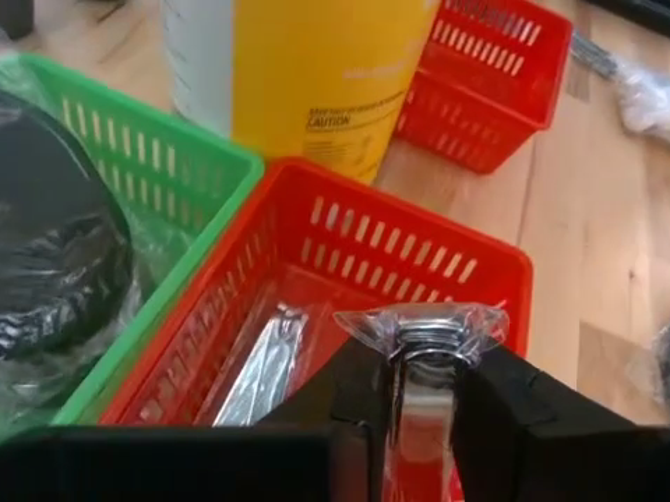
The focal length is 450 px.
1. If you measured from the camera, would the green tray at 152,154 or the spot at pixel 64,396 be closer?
the spot at pixel 64,396
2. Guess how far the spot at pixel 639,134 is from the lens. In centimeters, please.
35.8 centimeters
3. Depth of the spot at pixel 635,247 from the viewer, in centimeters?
28.3 centimeters
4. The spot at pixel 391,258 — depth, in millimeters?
206 millimeters
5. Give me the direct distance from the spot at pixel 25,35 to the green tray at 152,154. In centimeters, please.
16.2 centimeters
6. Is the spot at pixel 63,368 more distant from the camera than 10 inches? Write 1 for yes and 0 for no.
0
